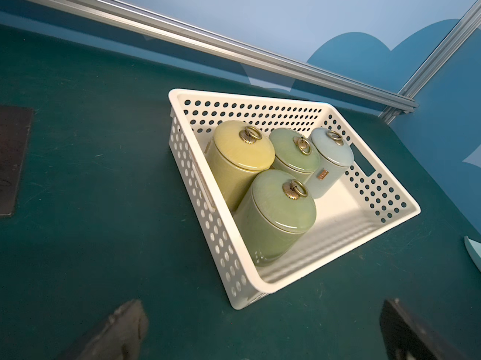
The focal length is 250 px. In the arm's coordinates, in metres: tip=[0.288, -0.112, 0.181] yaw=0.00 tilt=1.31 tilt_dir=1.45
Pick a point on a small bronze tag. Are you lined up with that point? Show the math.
Small bronze tag: pixel (322, 176)
Where the gripper would land if it went straight down: below the image
Error right in the image ≈ 0.153 m
Error up in the image ≈ 0.226 m
Image right, in the arm's axes = (cos(yaw), sin(yaw)) = (cos(0.00), sin(0.00)) = (1.000, 0.000)
Image up, in the arm's axes = (-sin(yaw), cos(yaw)) = (0.000, 1.000)
Move = error right · image right + error up · image up = 0.153 · (1.000, 0.000) + 0.226 · (0.000, 1.000) = (0.153, 0.226) m
Target = tip + move = (0.288, -0.112) + (0.153, 0.226) = (0.441, 0.114) m
Length of the move = √(0.153² + 0.226²) = 0.273 m
Lined up (within 0.02 m)? 0.273 ≥ 0.02, so no
